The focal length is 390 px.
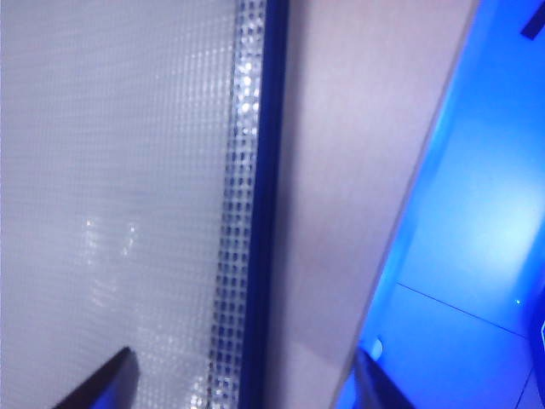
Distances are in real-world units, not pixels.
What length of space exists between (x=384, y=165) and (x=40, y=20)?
0.177m

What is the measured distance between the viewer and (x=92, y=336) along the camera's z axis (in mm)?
149

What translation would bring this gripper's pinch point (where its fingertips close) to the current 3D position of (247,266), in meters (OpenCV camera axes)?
(0.000, -0.020, 0.017)

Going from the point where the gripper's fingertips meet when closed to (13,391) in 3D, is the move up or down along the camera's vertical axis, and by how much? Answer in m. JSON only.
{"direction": "down", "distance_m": 0.047}

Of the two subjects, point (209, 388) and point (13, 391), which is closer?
point (209, 388)

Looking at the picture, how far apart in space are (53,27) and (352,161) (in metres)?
0.156

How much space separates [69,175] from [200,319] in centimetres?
8.8

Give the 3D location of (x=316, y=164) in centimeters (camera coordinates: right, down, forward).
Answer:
(1.0, -1.1, 10.5)

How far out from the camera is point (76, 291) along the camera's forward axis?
15.5cm

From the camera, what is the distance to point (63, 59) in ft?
0.549

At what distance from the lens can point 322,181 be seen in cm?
10.4

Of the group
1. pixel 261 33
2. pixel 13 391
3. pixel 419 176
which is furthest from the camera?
pixel 13 391

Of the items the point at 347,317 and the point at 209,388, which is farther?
the point at 209,388

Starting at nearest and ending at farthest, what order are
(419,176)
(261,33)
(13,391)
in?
(419,176)
(261,33)
(13,391)

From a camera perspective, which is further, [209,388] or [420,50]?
[209,388]

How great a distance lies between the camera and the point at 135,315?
5.41 inches

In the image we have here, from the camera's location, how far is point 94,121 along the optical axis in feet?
0.507

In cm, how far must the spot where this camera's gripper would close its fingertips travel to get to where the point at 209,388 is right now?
3.3

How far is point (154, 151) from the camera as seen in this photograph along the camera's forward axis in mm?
137

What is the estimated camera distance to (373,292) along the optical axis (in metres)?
0.096

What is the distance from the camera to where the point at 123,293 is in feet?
0.463

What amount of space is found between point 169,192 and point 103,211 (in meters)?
0.035

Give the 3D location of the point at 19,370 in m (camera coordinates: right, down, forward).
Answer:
(-0.117, 0.074, 0.174)

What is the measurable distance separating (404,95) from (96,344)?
138 mm

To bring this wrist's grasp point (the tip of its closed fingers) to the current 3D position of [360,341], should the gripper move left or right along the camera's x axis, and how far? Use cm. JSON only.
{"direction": "right", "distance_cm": 3.0}

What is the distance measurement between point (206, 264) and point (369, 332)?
0.053 m

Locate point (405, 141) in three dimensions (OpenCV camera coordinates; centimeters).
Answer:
(3.0, -1.6, 9.3)
